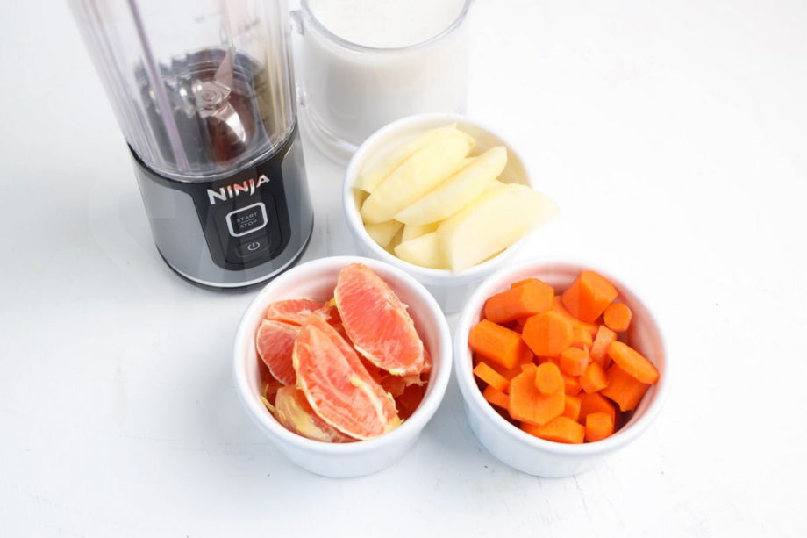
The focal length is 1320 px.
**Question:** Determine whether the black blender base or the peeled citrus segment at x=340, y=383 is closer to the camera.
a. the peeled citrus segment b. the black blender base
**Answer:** a. the peeled citrus segment

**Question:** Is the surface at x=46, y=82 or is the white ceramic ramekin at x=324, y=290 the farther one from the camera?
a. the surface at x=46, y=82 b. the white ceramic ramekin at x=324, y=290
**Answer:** a. the surface at x=46, y=82

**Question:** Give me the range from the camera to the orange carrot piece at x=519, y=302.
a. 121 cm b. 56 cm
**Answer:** b. 56 cm

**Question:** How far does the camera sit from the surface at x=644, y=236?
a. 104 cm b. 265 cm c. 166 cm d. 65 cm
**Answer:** d. 65 cm

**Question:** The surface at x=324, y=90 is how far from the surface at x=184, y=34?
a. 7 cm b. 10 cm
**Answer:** b. 10 cm

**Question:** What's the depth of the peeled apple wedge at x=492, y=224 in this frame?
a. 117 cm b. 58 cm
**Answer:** b. 58 cm

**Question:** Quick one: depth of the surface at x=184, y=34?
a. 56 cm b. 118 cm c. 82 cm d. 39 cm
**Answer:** a. 56 cm

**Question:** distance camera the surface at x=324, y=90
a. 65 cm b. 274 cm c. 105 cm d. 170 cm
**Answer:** a. 65 cm

